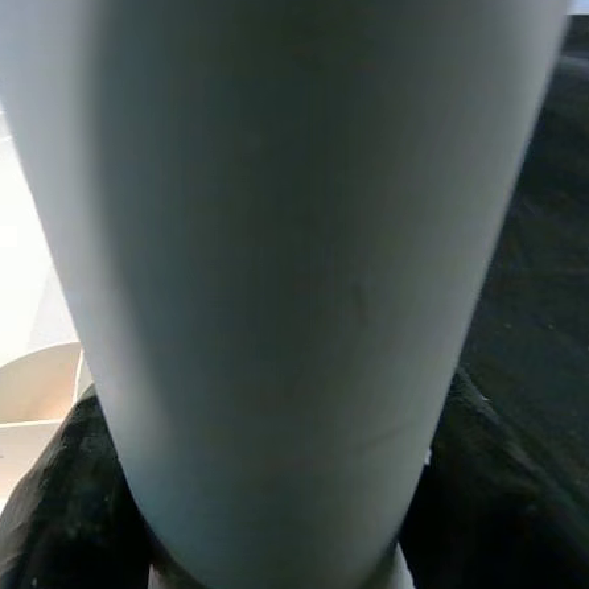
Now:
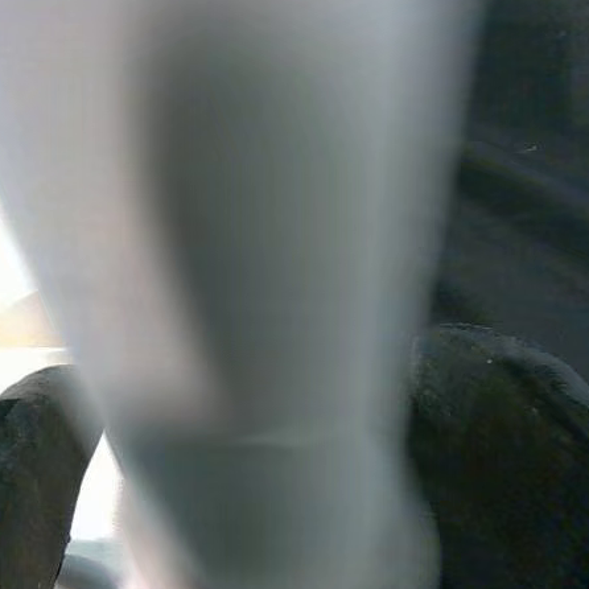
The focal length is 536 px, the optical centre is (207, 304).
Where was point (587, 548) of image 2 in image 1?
on the gripper
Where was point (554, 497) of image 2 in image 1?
on the gripper
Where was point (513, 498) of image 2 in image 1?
on the gripper
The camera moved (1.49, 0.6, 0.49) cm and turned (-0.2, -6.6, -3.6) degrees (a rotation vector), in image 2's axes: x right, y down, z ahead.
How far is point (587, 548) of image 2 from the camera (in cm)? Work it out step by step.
Match in image 1: it moves with the camera, so can't triangulate
Depth by eye ≈ 5.9 cm
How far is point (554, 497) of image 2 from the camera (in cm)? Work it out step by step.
Match in image 1: it moves with the camera, so can't triangulate
Depth by eye ≈ 6.4 cm
